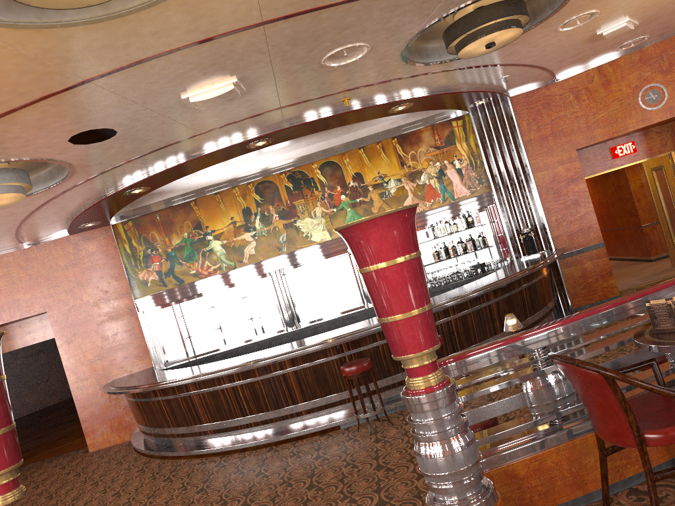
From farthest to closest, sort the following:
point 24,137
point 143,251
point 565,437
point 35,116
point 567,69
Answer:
1. point 143,251
2. point 567,69
3. point 24,137
4. point 35,116
5. point 565,437

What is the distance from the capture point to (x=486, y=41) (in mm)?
5482

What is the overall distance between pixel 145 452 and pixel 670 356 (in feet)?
23.4

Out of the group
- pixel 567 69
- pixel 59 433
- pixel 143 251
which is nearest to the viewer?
pixel 567 69

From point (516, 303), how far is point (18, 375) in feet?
57.1

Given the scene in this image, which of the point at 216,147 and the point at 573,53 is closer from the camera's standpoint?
the point at 216,147

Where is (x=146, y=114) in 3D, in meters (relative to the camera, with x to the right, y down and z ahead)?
(-1.69, -1.30, 5.18)

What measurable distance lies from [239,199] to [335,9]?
591 centimetres

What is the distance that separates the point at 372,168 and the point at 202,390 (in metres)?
4.56

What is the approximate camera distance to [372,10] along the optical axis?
14.4 feet

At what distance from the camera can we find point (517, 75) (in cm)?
812

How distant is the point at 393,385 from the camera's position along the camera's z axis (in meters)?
6.92

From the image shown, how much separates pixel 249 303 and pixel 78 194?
3598 millimetres

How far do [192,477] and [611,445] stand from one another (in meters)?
5.02

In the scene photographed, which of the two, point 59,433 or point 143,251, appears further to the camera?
point 59,433

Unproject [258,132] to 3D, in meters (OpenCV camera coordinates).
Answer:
(-0.94, -1.53, 6.92)

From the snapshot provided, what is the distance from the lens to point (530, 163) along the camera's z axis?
9.27 m

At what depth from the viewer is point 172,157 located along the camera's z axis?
22.6ft

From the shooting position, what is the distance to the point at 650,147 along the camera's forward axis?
31.5 ft

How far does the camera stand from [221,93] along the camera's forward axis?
5007mm

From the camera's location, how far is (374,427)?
253 inches

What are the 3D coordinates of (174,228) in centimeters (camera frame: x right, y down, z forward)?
(-276, -55, 987)

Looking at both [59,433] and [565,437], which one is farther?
[59,433]
